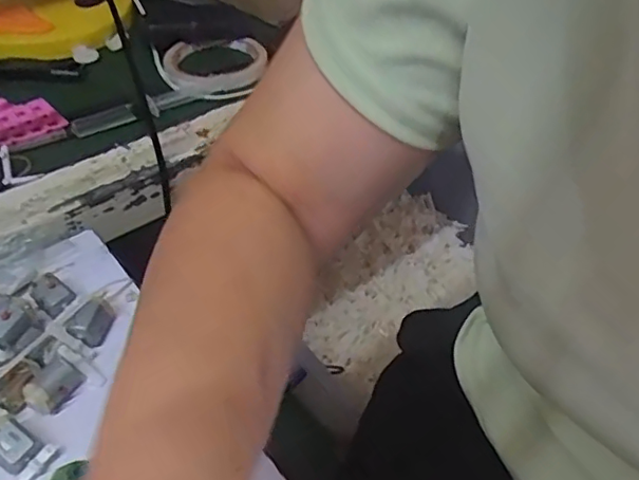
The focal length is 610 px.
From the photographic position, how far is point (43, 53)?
1.948ft

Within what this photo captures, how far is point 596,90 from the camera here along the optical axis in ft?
0.686

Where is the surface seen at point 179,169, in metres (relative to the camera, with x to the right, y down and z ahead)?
(-0.109, -0.055, 0.476)

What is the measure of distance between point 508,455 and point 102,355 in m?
0.244

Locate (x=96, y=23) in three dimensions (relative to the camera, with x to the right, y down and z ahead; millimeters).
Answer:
(-225, -218, 618)

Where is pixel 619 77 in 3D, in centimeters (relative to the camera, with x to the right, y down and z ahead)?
(9.9, -5.3, 20.1)

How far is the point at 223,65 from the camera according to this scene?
0.603 m

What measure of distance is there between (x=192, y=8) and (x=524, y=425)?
1.712 ft

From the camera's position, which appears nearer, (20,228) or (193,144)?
(20,228)

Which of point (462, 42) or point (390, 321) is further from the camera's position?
point (390, 321)

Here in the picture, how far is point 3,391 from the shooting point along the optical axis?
32.8 centimetres

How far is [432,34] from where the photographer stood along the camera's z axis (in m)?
0.243

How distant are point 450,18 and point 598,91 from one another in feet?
0.211

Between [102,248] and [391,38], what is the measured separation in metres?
0.258

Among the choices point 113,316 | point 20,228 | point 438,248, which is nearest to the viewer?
point 113,316

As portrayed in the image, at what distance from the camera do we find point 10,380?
1.083 feet

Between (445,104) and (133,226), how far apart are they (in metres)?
0.297

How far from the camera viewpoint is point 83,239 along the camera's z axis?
1.395 feet

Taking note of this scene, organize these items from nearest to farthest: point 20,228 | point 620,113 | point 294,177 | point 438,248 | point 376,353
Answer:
1. point 620,113
2. point 294,177
3. point 20,228
4. point 376,353
5. point 438,248

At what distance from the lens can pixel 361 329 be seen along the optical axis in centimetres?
100.1

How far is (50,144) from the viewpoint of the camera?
1.644 feet

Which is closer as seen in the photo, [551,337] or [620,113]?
[620,113]

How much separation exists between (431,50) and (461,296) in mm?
868
